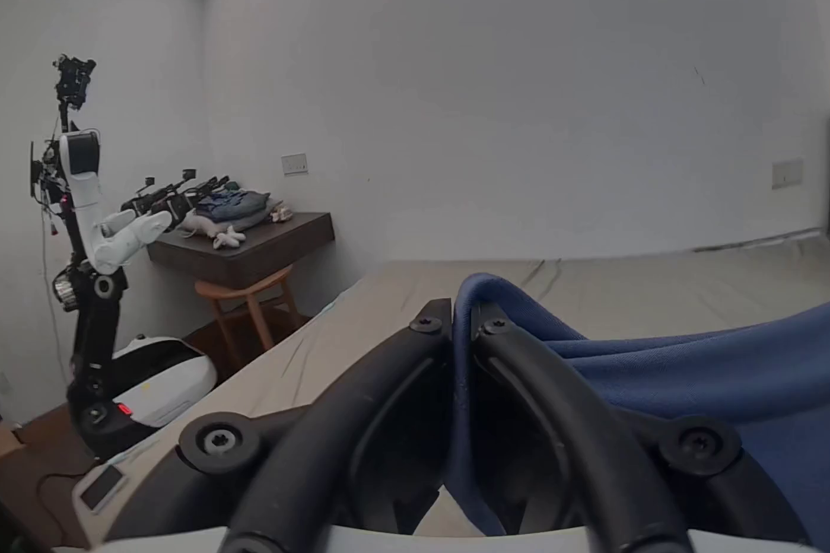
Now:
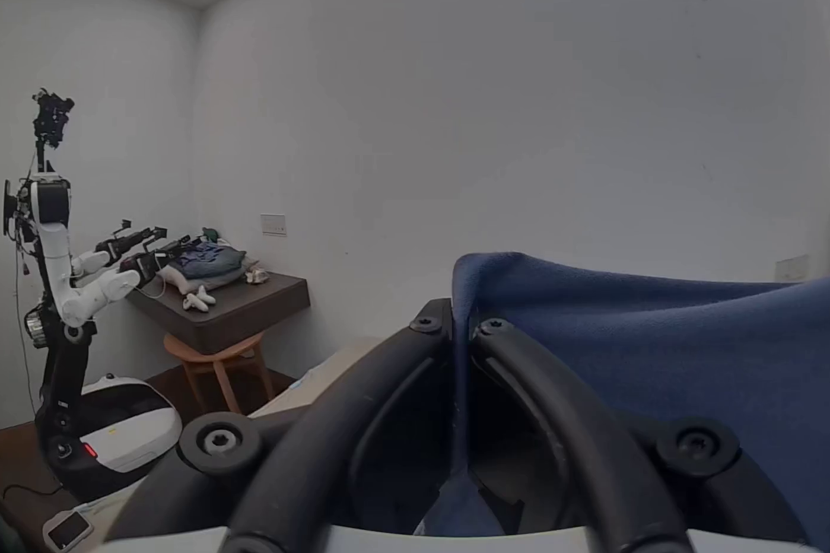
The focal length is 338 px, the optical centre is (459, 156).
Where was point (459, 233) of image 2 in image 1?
[474, 144]
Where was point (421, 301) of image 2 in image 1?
[442, 216]
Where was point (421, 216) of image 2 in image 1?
[437, 132]
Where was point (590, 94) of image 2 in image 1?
[585, 9]
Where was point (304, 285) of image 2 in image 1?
[327, 218]
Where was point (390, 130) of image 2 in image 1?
[403, 57]
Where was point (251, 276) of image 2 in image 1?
[276, 216]
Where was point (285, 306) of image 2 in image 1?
[310, 239]
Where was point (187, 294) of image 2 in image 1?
[216, 235]
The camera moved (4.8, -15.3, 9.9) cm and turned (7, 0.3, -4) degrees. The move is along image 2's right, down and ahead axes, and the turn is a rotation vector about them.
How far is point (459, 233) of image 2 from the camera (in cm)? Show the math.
Match in image 1: (474, 144)
Lens distortion: small
Without the rotation = (474, 144) rotated by (-7, -0.3, 4) degrees = (472, 186)
Parallax in y = 186 − 233 = -47 px
Pixels from centre = 186 − 156 = 30 px
Depth = (focal length × move down − pixels from centre × move ahead) / parallax = (338 × (-15.3) − 30 × 9.9) / (-47) = (-5171.4 − 297) / (-47) = -5468.4 / (-47) = 116.3 cm
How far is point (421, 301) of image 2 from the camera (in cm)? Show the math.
Match in image 1: (442, 216)
Lens distortion: too large to triangulate
Depth by eye ≈ 119.6 cm
